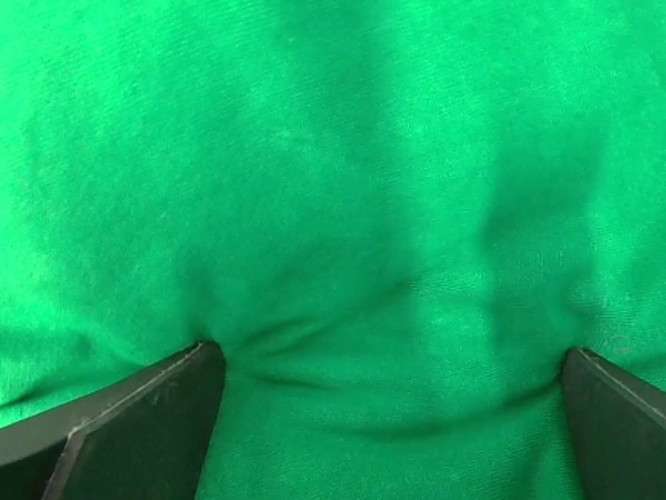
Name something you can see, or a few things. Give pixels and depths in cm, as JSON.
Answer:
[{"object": "soft green cloth t-shirt", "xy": [394, 122], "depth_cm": 12.9}]

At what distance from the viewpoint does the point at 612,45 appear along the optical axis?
132 mm

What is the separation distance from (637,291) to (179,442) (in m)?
0.10

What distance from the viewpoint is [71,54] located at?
0.13 metres

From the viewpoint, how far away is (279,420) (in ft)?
0.45

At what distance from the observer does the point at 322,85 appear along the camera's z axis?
130 mm

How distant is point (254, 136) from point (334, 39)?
0.03 metres

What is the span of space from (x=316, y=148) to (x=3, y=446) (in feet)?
0.26

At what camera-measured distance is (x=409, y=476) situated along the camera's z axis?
13.2 cm

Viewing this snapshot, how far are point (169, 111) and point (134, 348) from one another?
5.1 cm

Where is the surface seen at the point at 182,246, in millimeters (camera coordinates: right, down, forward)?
(-31, 0, 131)

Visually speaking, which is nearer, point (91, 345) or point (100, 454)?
point (100, 454)

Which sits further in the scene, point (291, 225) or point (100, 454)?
point (291, 225)

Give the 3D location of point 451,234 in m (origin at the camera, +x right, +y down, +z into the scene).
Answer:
(0.026, -0.003, 0.132)

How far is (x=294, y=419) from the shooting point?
13.7 centimetres

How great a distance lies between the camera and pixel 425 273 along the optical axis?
13.3 centimetres

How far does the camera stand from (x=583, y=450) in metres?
0.12
